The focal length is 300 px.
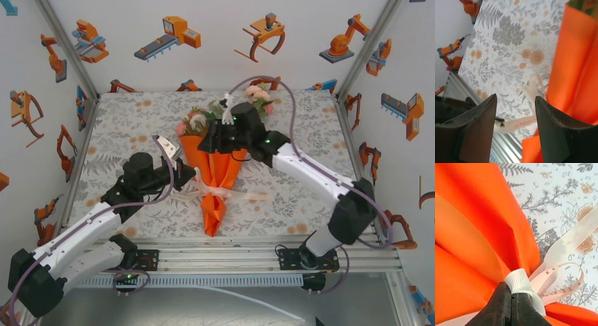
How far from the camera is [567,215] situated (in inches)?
16.58

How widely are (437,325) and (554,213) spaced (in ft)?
0.735

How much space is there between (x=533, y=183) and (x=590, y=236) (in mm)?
112

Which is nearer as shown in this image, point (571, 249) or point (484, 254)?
point (484, 254)

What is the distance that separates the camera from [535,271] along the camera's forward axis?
31.5 centimetres

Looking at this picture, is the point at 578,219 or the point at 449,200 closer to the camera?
the point at 449,200

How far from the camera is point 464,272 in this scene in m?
0.285

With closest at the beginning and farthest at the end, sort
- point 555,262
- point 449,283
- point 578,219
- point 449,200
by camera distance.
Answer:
1. point 449,283
2. point 449,200
3. point 555,262
4. point 578,219

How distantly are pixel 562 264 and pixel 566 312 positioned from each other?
4.56 inches

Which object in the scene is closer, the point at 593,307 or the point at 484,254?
the point at 484,254

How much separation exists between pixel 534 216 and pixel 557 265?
0.248ft

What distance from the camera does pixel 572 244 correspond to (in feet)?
1.316

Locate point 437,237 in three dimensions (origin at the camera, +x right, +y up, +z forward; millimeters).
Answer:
(-76, 6, 283)

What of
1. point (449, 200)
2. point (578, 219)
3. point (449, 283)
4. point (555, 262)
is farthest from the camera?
point (578, 219)

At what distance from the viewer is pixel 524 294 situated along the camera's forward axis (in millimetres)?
125

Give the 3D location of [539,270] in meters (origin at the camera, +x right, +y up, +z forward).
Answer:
(0.024, -0.027, 0.314)

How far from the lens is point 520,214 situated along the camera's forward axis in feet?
1.086

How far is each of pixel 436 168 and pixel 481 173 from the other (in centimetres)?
6.3

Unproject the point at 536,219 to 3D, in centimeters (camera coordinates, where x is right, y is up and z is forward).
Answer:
(2.8, 3.4, 40.5)

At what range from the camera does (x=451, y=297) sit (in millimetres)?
275

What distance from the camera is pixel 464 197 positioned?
34.3 cm

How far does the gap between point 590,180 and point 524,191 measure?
114mm

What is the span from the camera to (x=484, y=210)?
32.8cm
